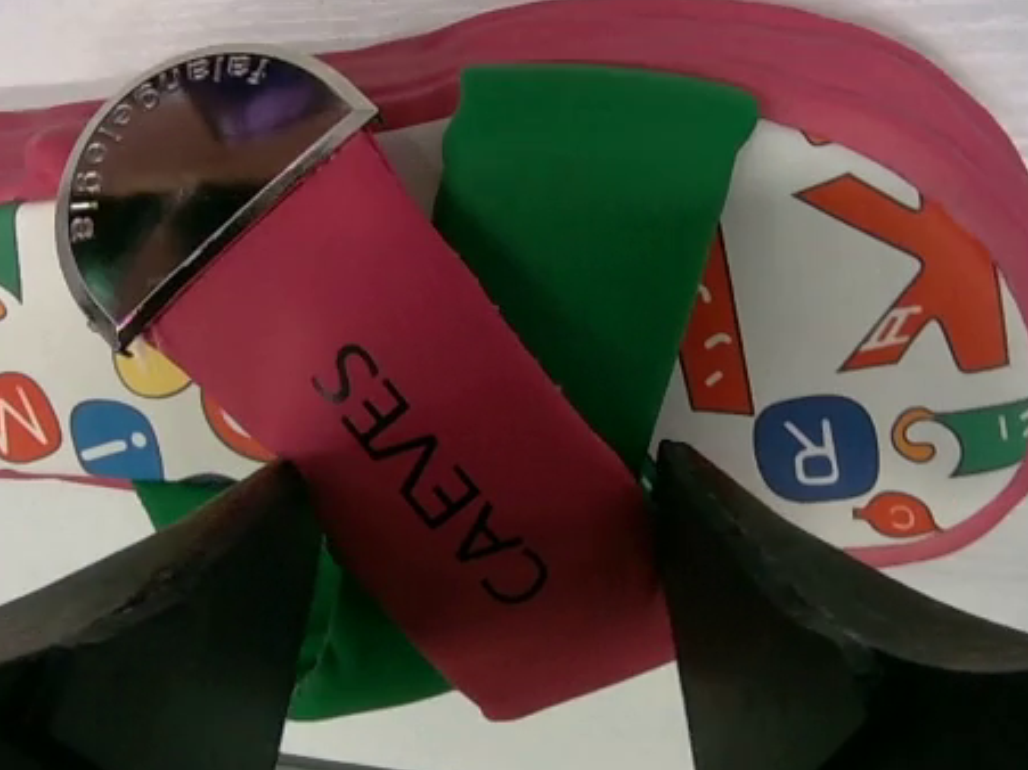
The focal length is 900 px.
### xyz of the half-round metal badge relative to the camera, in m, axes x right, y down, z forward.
(-0.044, -0.024, 0.124)

